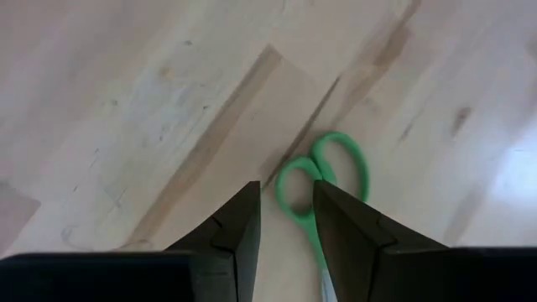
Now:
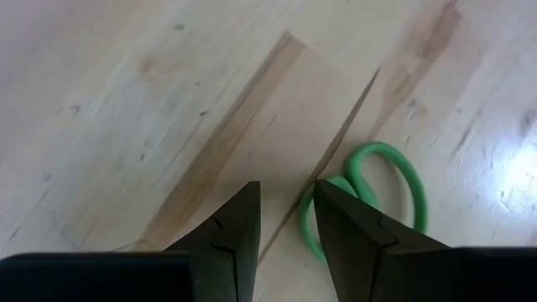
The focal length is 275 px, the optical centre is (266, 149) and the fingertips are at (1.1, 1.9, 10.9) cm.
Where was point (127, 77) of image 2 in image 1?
[150, 79]
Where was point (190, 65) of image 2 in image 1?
[196, 71]
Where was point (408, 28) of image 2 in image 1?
[366, 42]
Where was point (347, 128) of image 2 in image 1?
[314, 120]
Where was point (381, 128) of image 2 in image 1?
[341, 120]
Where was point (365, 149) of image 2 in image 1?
[328, 137]
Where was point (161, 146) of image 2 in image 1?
[174, 130]
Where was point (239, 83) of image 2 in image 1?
[232, 85]
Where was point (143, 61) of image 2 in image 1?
[161, 68]
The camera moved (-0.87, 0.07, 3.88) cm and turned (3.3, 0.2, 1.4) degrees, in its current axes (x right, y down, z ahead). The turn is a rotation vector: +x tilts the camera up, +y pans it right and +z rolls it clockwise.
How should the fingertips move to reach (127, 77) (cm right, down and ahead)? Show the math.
Same point in image 1: (150, 79)
Lens distortion: small
Corrected for the turn = (150, 79) rotated by (-3.3, -0.2, -1.4) degrees = (149, 98)
Disparity in x = 149 - 127 = 22 px
Pixels from centre = 149 - 266 = -117 px
Depth = (focal length × move right - pixels from centre × move ahead) / disparity = (275 × (-0.87) - (-117) × 3.88) / 22 = (-239.25 - (-453.96)) / 22 = 214.71 / 22 = 9.8 cm
Right of the camera = (x - centre x) × depth / focal length = (127 - 266) × 9.8 / 275 = -5.0 cm
Down from the camera = (y - centre y) × depth / focal length = (77 - 149) × 9.8 / 275 = -2.6 cm
Offset = (right, down, depth) - fingertips = (-5.0, -2.6, 9.8) - (1.1, 1.9, 10.9) = (-6.1, -4.5, -1.1) cm
Between the fingers? no
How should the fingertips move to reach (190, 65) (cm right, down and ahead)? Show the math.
Same point in image 1: (196, 71)
Lens distortion: small
Corrected for the turn = (196, 71) rotated by (-3.3, -0.2, -1.4) degrees = (194, 90)
Disparity in y = 90 - 65 = 25 px
Pixels from centre = 90 - 149 = -59 px
Depth = (focal length × move down - pixels from centre × move ahead) / disparity = (275 × 0.07 - (-59) × 3.88) / 25 = (19.25 - (-228.92)) / 25 = 248.17 / 25 = 9.9 cm
Right of the camera = (x - centre x) × depth / focal length = (190 - 266) × 9.9 / 275 = -2.7 cm
Down from the camera = (y - centre y) × depth / focal length = (65 - 149) × 9.9 / 275 = -3.0 cm
Offset = (right, down, depth) - fingertips = (-2.7, -3.0, 9.9) - (1.1, 1.9, 10.9) = (-3.8, -4.9, -1.0) cm
Between the fingers? no
